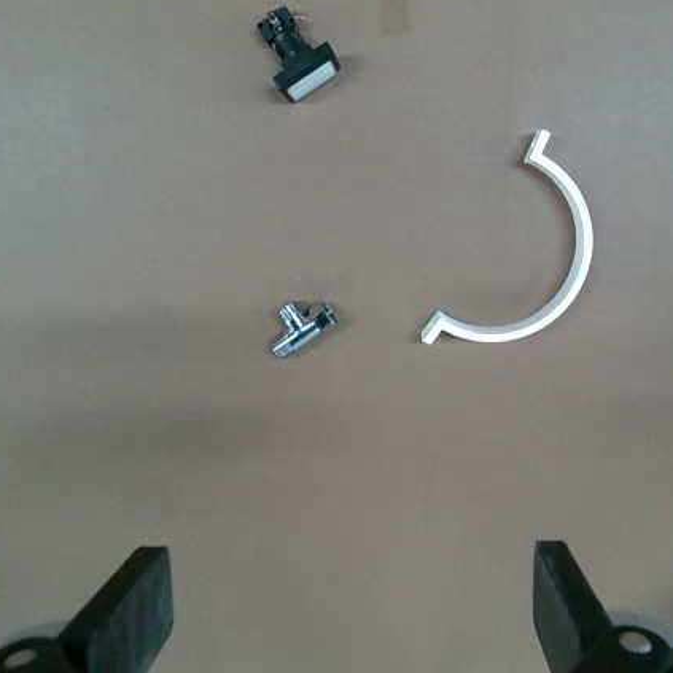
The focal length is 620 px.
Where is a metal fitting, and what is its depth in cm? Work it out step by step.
Position in the image: (311, 322)
Endpoints: (287, 306), (310, 342)
Size in the image = sqrt((310 - 287)**2 + (342 - 306)**2) = 43 px
Actual size ~ 3.5 cm
Depth = focal length * actual size / size in the image = 620 * 3.5 / 43 = 50.5 cm
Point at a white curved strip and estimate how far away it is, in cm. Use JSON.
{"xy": [554, 309], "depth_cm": 51.2}
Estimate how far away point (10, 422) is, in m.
0.54
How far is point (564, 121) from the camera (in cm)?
49.9
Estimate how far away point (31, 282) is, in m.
0.52
